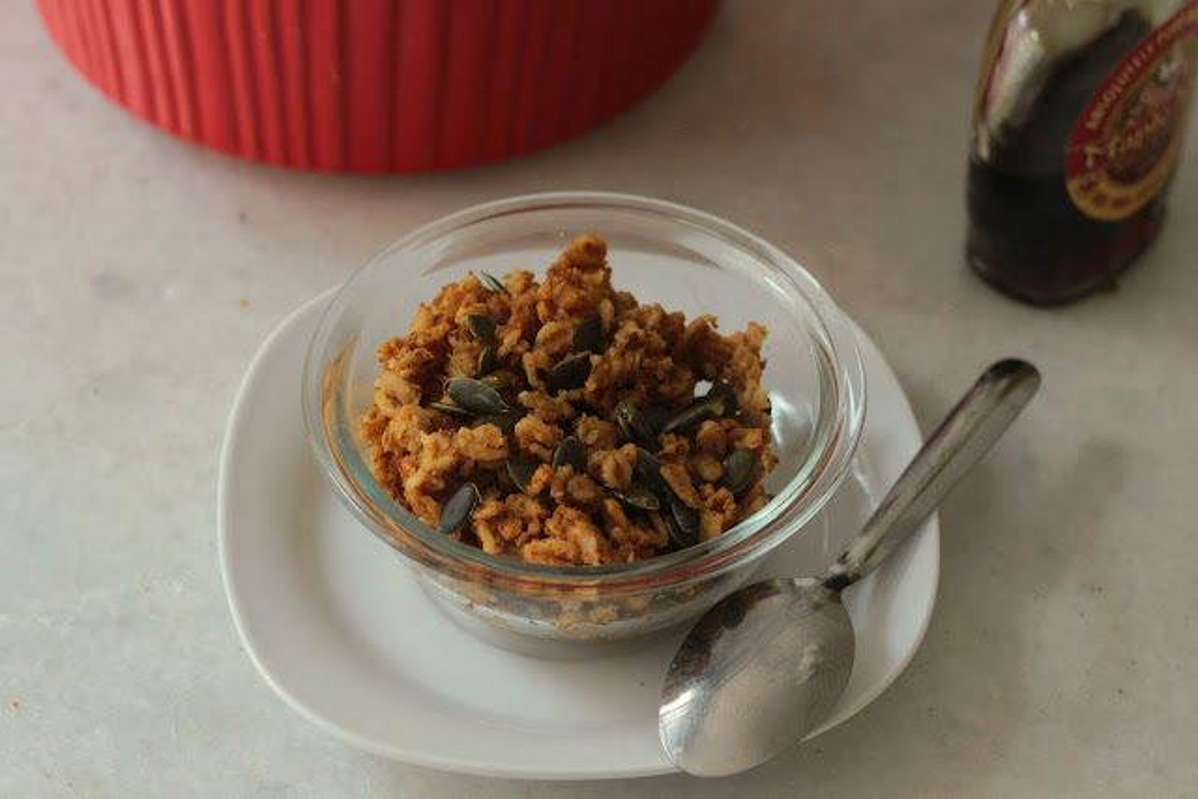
Would you say the clear glass bowl rim lies more than 18 centimeters from where the camera is? (yes/no) Answer: yes
Distance from camera to pixel (x=1077, y=343) minus distance to the white plate at (x=459, y=676): what is it? Round it. Answer: 11 centimeters
Can you see whether the bowl of granola with seeds at (x=583, y=406) or pixel (x=920, y=339) is farther from the camera? Answer: pixel (x=920, y=339)
I'd like to know the distance between the clear glass bowl rim at (x=622, y=573) and the glass bowl at (x=657, y=277). Round it. Answer: 12 centimeters
What's the depth to the glass bowl at (x=657, y=277)? Round it. Answer: 52 centimeters
What's the depth to pixel (x=68, y=648)? Round it. Answer: 47 centimeters
Pixel (x=362, y=309) — depth? Round it. Answer: 49 centimeters
